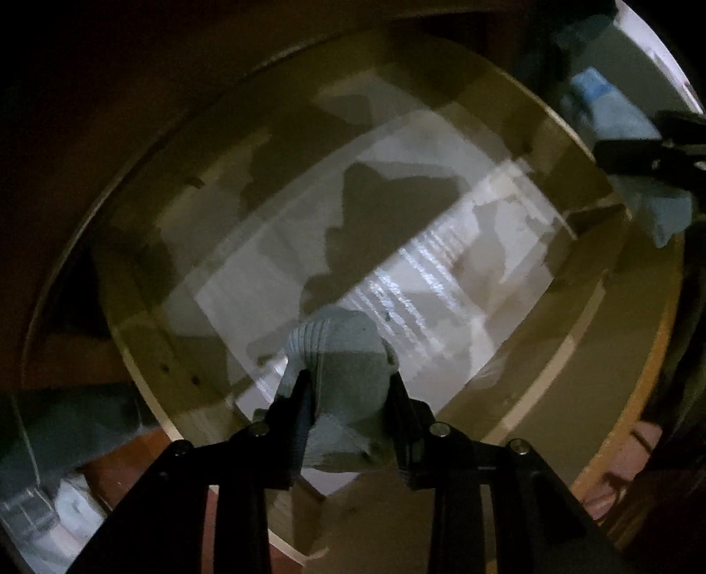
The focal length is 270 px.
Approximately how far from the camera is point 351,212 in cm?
15.4

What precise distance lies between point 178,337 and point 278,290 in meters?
0.072

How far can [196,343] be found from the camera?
5.76 inches

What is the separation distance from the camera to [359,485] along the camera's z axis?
13.7 centimetres

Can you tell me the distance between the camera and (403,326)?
14.6 cm

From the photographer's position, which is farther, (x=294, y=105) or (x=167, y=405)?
(x=294, y=105)

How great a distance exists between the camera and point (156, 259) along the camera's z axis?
0.152 meters

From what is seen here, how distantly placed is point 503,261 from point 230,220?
174mm

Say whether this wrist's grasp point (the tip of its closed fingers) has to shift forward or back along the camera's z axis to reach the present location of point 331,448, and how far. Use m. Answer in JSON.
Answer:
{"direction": "back", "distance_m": 0.033}

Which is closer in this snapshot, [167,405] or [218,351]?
[167,405]

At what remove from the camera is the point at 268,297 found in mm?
149

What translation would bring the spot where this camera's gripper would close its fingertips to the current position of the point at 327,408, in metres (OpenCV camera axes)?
(-0.008, 0.007, -0.029)

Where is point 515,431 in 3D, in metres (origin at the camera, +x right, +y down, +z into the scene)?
(0.082, 0.063, 0.105)

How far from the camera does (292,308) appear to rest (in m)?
0.149

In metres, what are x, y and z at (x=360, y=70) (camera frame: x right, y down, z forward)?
(0.010, -0.197, 0.167)

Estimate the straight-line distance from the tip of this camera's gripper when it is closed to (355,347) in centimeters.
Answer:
2.3

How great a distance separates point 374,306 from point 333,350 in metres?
0.043

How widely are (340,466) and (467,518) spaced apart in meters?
0.065

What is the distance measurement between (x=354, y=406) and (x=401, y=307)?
6.6 cm

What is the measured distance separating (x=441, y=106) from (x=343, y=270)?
155 mm

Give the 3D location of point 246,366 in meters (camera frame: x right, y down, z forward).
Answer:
(-0.059, 0.036, 0.145)

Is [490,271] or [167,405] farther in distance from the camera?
[490,271]

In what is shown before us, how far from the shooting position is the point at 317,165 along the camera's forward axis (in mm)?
157

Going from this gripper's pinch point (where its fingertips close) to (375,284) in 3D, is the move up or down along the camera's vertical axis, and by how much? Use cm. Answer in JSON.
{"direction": "up", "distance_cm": 4.5}

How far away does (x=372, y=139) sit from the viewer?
0.521 ft
